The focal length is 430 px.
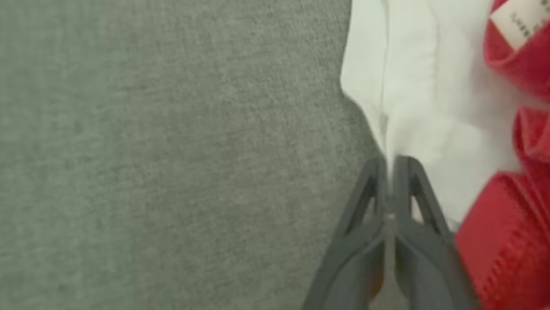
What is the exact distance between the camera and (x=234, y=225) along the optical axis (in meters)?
0.108

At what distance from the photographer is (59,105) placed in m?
0.122

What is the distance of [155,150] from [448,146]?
7.4 cm

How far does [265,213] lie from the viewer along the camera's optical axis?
10.8cm

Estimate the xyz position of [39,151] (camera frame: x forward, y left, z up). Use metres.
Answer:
(0.119, 0.056, 0.001)

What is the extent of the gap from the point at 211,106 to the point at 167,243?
3.5 centimetres

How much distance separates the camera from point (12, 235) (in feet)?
0.375

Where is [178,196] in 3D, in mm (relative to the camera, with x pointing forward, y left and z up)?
(112, 22, -10)

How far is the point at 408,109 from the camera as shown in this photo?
109 millimetres

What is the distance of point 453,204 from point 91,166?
0.291 feet

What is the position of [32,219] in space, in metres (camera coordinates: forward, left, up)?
(0.115, 0.055, -0.014)

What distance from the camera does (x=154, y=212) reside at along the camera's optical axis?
111mm

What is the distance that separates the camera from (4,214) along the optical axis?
11.6 cm

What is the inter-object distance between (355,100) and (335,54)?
0.050 ft

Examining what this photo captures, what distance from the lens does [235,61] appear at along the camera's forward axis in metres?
0.120

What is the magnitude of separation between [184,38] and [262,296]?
71mm

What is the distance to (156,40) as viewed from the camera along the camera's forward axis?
0.125 metres

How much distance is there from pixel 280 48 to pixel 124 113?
43 mm
